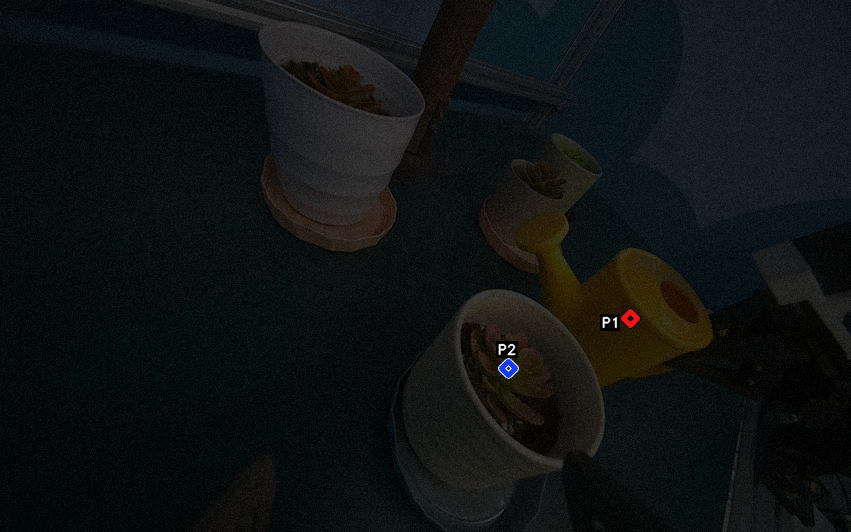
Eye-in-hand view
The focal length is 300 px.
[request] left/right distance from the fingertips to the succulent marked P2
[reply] Looks like 2.1 inches right.
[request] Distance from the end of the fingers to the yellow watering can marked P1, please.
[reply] approx 8.2 inches
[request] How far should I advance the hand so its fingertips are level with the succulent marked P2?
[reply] 3.0 inches.
